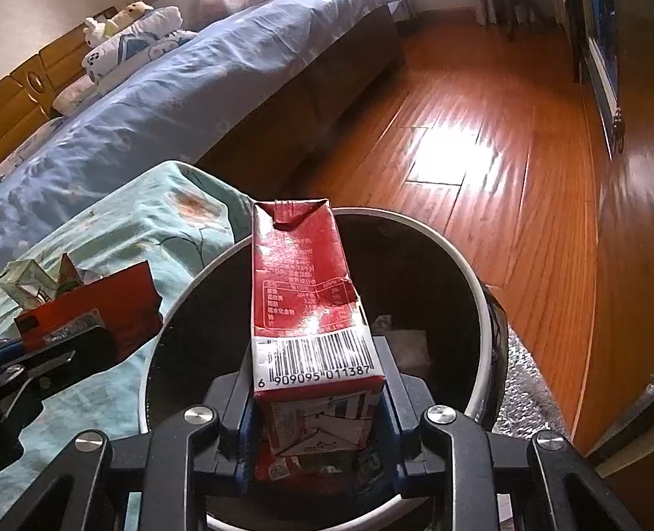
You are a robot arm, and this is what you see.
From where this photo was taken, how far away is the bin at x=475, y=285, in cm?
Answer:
16.8
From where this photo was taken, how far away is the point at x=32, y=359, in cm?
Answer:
10.4
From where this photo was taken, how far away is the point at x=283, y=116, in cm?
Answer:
102.1
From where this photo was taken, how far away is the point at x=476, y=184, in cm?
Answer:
90.3
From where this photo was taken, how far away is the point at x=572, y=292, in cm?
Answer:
61.0
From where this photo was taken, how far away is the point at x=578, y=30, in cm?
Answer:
67.8
